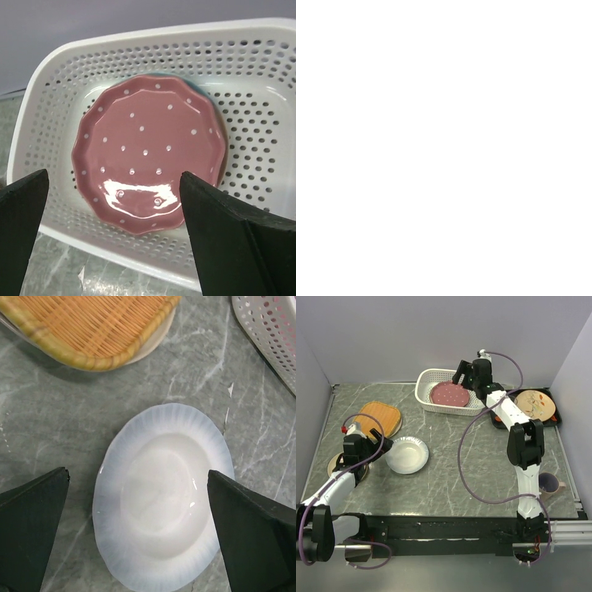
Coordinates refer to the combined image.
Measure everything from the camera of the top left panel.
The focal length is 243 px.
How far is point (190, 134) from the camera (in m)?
0.28
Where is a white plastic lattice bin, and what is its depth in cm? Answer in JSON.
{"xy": [165, 34], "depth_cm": 25.7}
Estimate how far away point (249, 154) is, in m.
0.27
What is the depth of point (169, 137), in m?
0.29
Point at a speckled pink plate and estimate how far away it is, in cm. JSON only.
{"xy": [149, 144], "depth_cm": 30.5}
